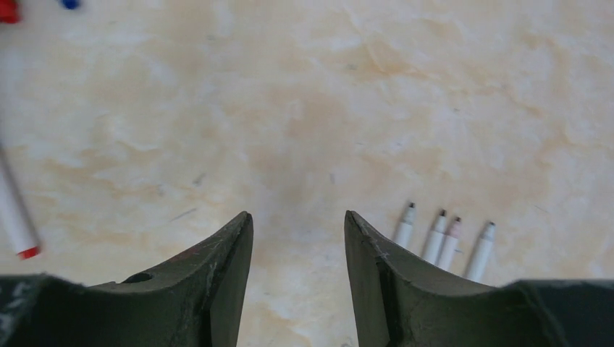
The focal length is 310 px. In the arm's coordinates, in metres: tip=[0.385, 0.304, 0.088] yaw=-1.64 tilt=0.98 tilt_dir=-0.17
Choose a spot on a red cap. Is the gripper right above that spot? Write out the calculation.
Red cap: pixel (28, 253)
Where the gripper would land: (285, 215)
Offset right in the image ≈ -0.159 m
Offset up in the image ≈ -0.024 m
Image right, in the arm's axes = (cos(yaw), sin(yaw)) = (cos(-1.64), sin(-1.64)) = (-0.069, -0.998)
Image up, in the arm's axes = (-sin(yaw), cos(yaw)) = (0.998, -0.069)
Move = offset right × image right + offset up × image up = -0.159 × (-0.069, -0.998) + (-0.024) × (0.998, -0.069) = (-0.013, 0.160) m
Goal = tip + move = (0.385, 0.304) + (-0.013, 0.160) = (0.372, 0.464) m
Distance to move = √((-0.013)² + 0.160²) = 0.161 m
Lined up (within 0.02 m)? 0.161 ≥ 0.02, so no
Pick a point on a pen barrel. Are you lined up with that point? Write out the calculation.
Pen barrel: pixel (450, 241)
Where the gripper would land: (285, 215)
Offset right in the image ≈ 0.122 m
Offset up in the image ≈ -0.020 m
Image right, in the arm's axes = (cos(yaw), sin(yaw)) = (cos(-1.64), sin(-1.64)) = (-0.069, -0.998)
Image up, in the arm's axes = (-sin(yaw), cos(yaw)) = (0.998, -0.069)
Move = offset right × image right + offset up × image up = 0.122 × (-0.069, -0.998) + (-0.020) × (0.998, -0.069) = (-0.028, -0.120) m
Goal = tip + move = (0.385, 0.304) + (-0.028, -0.120) = (0.357, 0.184) m
Distance to move = √((-0.028)² + (-0.120)²) = 0.123 m
Lined up (within 0.02 m)? 0.123 ≥ 0.02, so no
